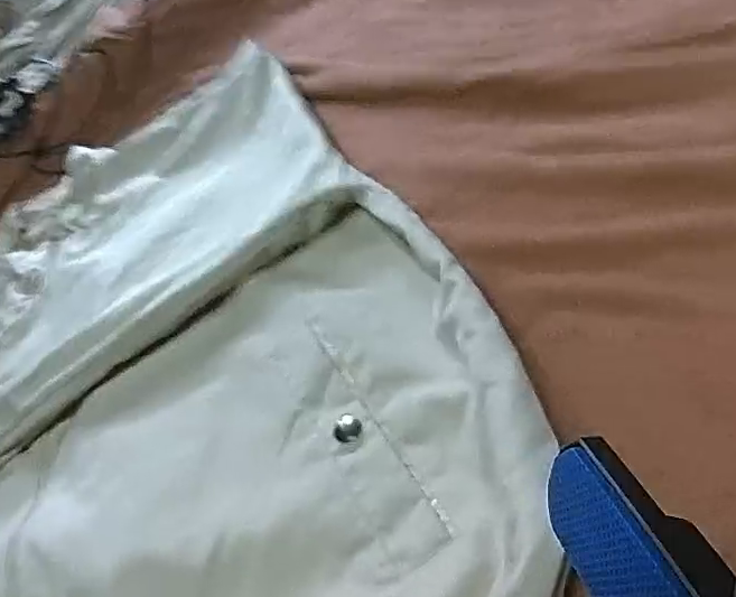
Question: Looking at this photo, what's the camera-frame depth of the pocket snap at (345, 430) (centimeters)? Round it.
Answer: 34 centimeters.

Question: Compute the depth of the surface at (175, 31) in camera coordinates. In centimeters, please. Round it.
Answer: 83 centimeters.

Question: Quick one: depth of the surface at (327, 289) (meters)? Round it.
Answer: 0.42 meters.

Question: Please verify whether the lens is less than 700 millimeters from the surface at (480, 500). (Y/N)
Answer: Y.

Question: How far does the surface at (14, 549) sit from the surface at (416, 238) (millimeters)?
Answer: 331 millimeters.

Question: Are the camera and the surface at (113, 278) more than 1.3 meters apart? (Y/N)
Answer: N.

